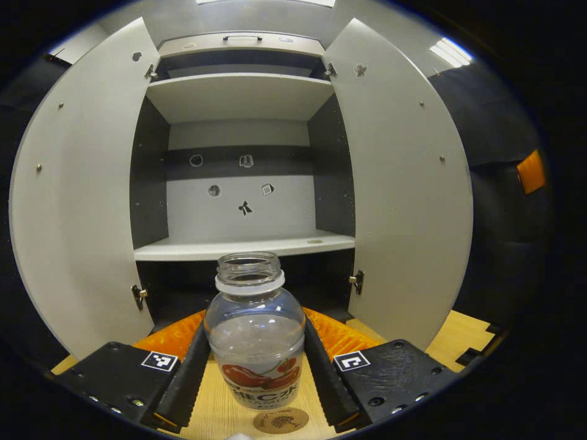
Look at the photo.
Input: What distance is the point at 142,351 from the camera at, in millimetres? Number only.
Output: 55
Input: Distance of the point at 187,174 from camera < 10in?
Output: no
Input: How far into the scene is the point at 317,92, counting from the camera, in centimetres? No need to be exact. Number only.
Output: 44
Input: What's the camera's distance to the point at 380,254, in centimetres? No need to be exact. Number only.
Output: 34
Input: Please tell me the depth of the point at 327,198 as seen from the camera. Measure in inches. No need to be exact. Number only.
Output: 22
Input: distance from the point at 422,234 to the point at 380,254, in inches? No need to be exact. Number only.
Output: 4
